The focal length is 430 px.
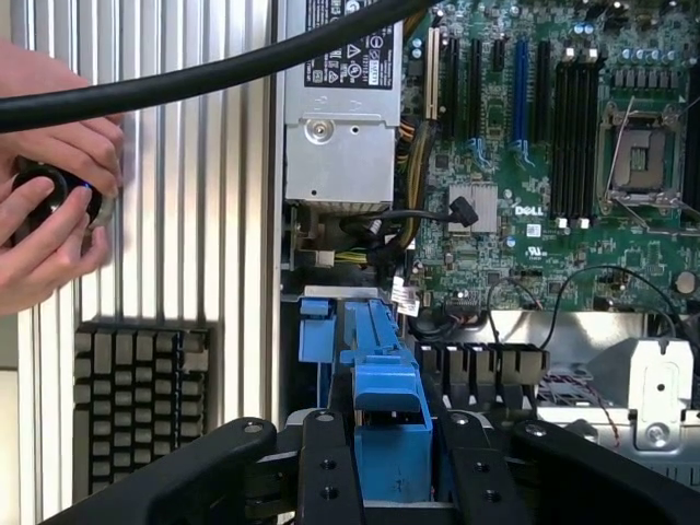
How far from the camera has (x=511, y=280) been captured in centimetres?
40.1

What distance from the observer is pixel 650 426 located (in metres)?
0.327

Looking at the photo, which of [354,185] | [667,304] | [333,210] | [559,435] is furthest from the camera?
[667,304]

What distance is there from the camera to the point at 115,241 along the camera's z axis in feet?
1.376

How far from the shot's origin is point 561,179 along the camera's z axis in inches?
15.60

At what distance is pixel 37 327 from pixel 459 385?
1.340ft

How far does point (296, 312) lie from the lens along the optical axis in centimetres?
26.9

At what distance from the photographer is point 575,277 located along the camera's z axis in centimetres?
40.4

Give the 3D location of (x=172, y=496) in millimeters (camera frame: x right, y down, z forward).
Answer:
(-33, 43, 80)

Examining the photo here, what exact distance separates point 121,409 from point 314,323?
0.819ft

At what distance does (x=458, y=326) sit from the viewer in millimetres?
395

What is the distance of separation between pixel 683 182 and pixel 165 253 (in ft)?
1.636

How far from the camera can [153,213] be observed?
1.371 feet

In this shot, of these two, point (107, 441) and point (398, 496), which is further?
point (107, 441)

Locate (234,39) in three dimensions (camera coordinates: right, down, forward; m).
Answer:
(-0.110, -0.218, 0.409)

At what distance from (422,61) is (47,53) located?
0.355 m

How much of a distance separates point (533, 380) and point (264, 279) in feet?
0.829

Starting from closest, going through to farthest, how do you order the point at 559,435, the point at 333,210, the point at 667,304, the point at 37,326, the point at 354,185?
the point at 559,435 → the point at 354,185 → the point at 333,210 → the point at 667,304 → the point at 37,326

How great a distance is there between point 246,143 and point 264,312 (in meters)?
0.163

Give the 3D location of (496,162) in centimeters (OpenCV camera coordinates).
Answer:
(13.5, -9.7, 39.6)

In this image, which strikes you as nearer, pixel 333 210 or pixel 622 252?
pixel 333 210

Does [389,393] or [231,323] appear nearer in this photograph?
[389,393]

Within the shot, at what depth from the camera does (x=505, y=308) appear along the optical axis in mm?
404
